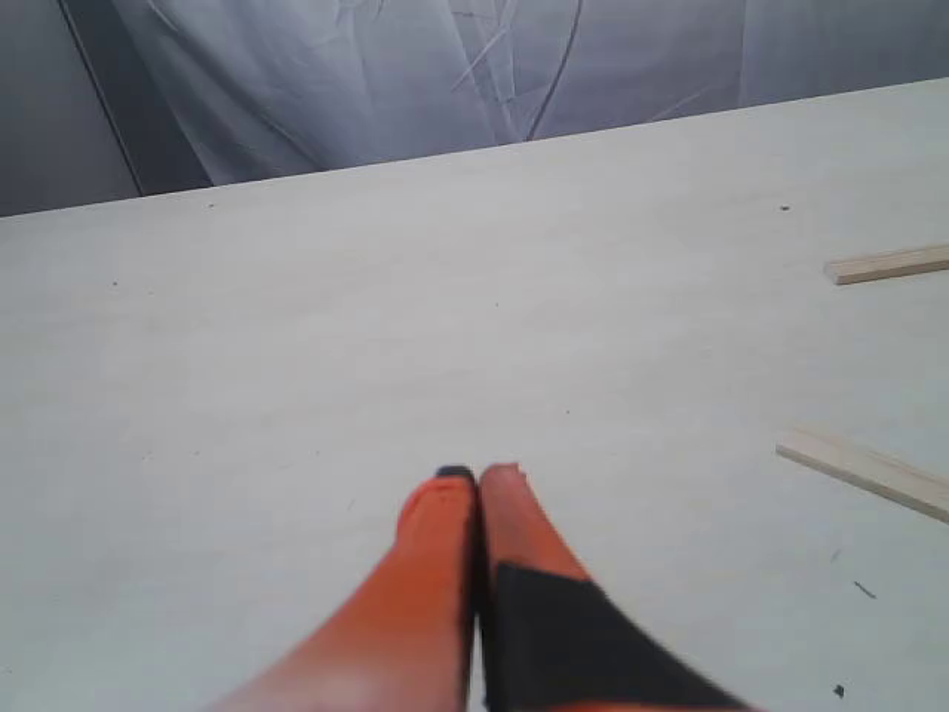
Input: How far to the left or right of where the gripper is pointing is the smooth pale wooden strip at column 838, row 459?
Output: 0.163 m right
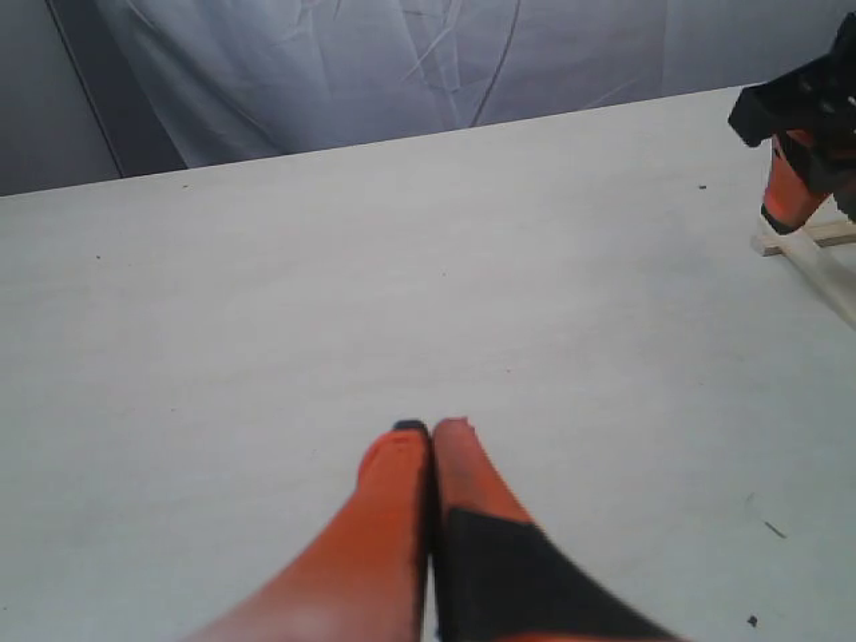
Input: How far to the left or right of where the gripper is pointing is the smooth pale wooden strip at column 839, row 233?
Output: 0.271 m right
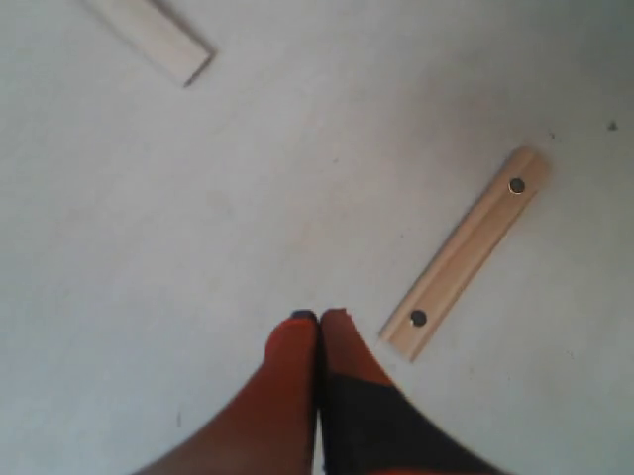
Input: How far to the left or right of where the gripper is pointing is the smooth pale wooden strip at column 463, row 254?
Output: 0.067 m right
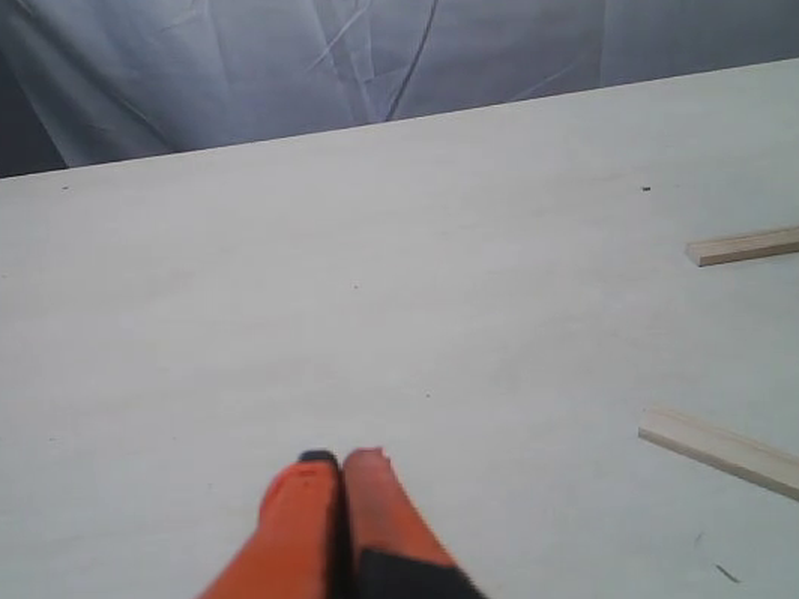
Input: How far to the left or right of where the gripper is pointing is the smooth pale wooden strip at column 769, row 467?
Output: 0.183 m right
